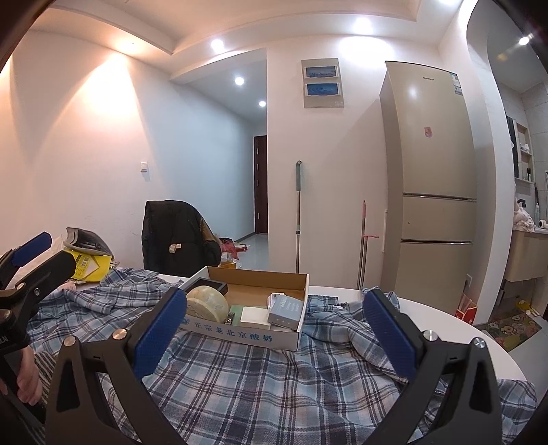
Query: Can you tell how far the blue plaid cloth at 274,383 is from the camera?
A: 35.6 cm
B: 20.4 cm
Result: B
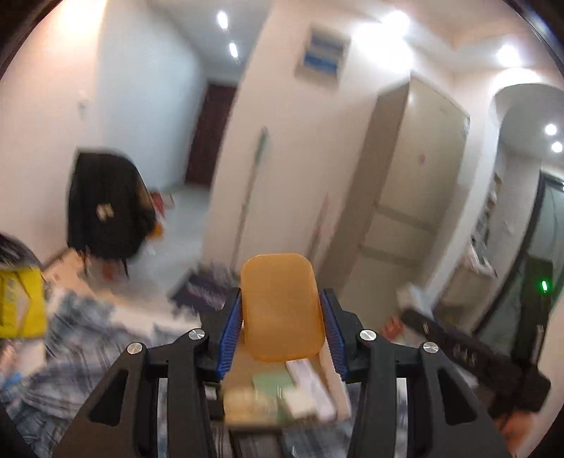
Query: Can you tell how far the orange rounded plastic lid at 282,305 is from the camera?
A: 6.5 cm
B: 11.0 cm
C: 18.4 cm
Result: B
